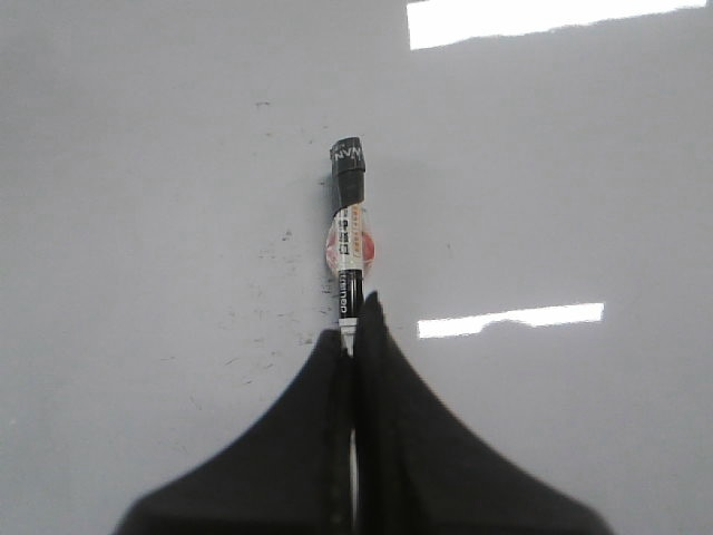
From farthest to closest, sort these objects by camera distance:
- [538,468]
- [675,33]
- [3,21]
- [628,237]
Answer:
[3,21], [675,33], [628,237], [538,468]

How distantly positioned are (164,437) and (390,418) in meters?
0.281

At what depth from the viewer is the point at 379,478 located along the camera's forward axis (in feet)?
0.260

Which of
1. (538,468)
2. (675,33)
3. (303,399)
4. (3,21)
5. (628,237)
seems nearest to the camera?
(303,399)

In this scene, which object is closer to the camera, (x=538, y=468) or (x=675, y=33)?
(x=538, y=468)

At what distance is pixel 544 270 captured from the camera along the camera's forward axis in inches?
13.13

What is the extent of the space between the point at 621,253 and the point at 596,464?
0.123 m

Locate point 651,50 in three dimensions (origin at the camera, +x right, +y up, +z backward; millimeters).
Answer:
(191, 125, -358)

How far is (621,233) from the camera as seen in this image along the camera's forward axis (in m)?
0.336

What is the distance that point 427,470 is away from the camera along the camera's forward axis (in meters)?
0.068

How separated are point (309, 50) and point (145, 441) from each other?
10.51 inches

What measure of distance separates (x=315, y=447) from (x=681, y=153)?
0.351m

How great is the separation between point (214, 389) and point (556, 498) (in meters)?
0.290

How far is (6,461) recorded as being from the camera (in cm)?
32.4

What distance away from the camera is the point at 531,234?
33.8 cm

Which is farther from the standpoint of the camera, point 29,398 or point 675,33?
point 675,33

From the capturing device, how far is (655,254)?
1.091ft

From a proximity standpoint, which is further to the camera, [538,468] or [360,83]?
[360,83]

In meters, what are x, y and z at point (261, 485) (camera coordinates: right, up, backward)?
(-0.011, -0.028, -0.062)

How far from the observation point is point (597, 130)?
350mm

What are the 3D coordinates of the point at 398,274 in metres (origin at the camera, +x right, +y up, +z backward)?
(0.025, -0.020, -0.336)

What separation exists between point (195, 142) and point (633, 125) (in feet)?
0.924

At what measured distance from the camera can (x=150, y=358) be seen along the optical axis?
13.09 inches
